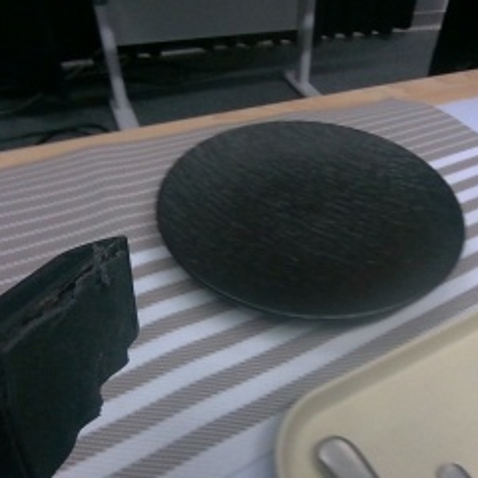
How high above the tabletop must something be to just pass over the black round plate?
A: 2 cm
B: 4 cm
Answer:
A
